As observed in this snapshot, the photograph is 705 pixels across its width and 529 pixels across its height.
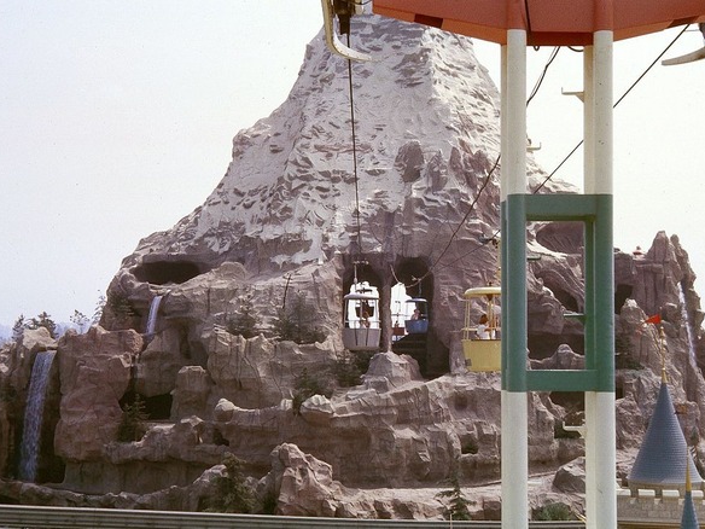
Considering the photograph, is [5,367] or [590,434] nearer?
[590,434]

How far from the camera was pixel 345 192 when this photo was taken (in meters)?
51.7

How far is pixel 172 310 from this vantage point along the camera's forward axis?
46.4 meters

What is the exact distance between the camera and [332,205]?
50889 millimetres

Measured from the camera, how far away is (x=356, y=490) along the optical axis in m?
36.9

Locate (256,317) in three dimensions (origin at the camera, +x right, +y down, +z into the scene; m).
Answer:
(-3.97, 2.17, 45.13)

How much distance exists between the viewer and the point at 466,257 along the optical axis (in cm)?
4601

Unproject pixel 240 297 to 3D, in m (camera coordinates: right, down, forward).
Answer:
(-4.70, 1.40, 45.93)

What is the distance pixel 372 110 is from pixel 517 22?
48.4m

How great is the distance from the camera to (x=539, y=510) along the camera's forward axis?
36122mm

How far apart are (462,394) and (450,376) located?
43.2 inches

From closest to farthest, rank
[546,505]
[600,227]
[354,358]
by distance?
[600,227]
[546,505]
[354,358]

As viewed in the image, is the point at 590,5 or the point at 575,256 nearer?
the point at 590,5

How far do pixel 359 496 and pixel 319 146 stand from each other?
22993 millimetres

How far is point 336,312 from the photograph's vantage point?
45224mm

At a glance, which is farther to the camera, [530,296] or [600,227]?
[530,296]

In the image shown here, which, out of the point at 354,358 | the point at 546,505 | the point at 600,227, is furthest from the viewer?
the point at 354,358

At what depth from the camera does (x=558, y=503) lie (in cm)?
3604

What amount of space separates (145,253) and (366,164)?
11.8 metres

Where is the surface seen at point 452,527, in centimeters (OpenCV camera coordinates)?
(267, 704, 2909)

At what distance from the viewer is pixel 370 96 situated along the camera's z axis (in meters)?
58.4

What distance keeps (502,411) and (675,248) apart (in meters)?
43.4

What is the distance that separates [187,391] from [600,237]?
115 feet
